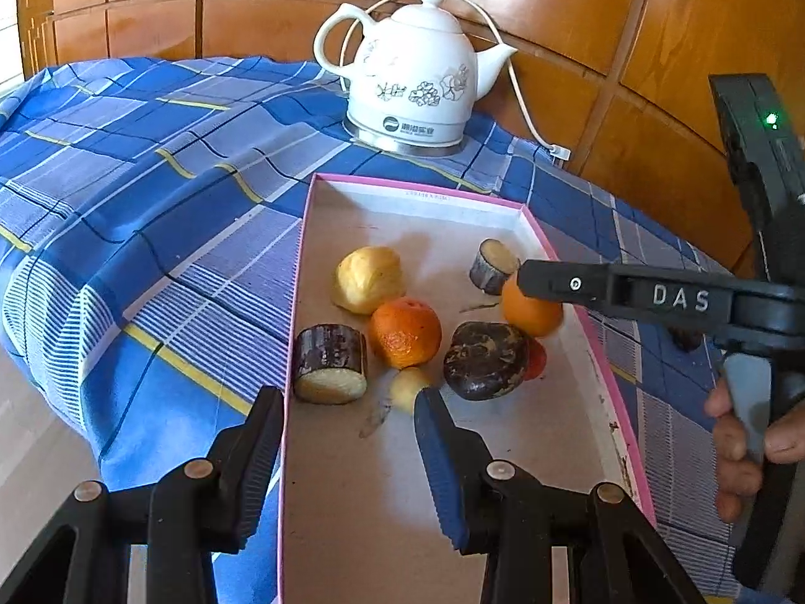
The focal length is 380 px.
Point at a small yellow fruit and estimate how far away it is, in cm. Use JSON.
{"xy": [369, 279], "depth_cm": 21.8}
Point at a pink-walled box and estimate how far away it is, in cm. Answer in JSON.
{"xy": [372, 578], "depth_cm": 13.1}
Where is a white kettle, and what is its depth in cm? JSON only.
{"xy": [417, 74], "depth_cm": 34.1}
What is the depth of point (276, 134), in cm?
38.0
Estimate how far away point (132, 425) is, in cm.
17.6
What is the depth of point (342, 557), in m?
0.136
